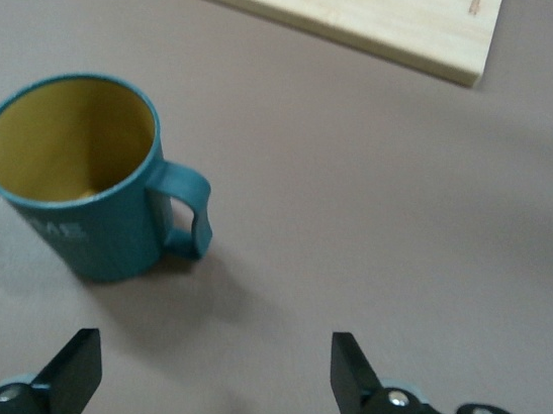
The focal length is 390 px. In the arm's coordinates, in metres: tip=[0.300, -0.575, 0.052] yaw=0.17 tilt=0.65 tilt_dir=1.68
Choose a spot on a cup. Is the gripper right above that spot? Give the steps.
Cup: at (88, 176)
Where the gripper would land: (218, 377)
Offset right in the picture ≈ -0.091 m
Offset up in the picture ≈ 0.125 m
Picture right, in the arm's axes = (cos(yaw), sin(yaw)) = (cos(0.17), sin(0.17)) = (0.986, 0.169)
Picture up, in the arm's axes = (-sin(yaw), cos(yaw)) = (-0.169, 0.986)
Move = offset right * picture right + offset up * picture up = -0.091 * (0.986, 0.169) + 0.125 * (-0.169, 0.986) = (-0.111, 0.108) m
Target = tip + move = (0.300, -0.575) + (-0.111, 0.108) = (0.189, -0.467) m
Length of the move = sqrt((-0.111)^2 + 0.108^2) = 0.155 m
Lined up (within 0.02 m)? 0.155 >= 0.02, so no
